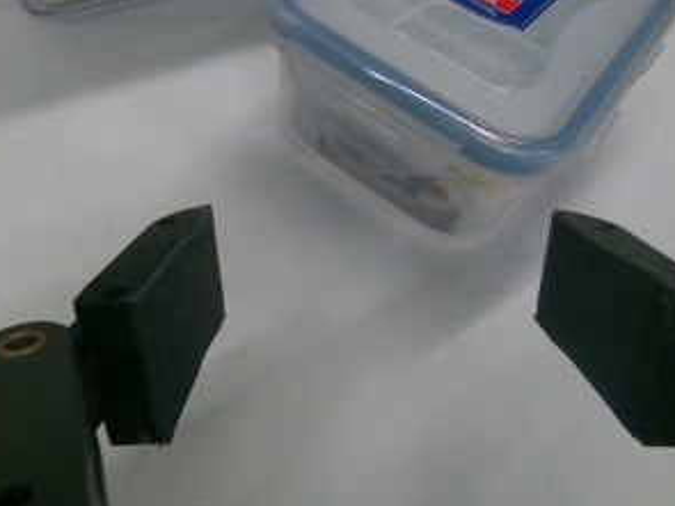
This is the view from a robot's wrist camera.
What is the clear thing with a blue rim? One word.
Container
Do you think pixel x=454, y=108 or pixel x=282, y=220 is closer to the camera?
pixel x=454, y=108
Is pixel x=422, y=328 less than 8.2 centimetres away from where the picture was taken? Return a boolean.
false
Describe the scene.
A clear plastic container with a blue-rimmed lid sits on a white surface, with some small items visible inside it. Two dark gripper fingers reach in from the left and right. Part of another clear object shows at the top left corner.
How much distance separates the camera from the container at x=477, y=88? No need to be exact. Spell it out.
twelve centimetres
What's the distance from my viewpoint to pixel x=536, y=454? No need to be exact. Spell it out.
thirteen centimetres
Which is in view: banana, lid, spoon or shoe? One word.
Lid
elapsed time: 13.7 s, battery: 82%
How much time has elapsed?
13.7 seconds have elapsed.
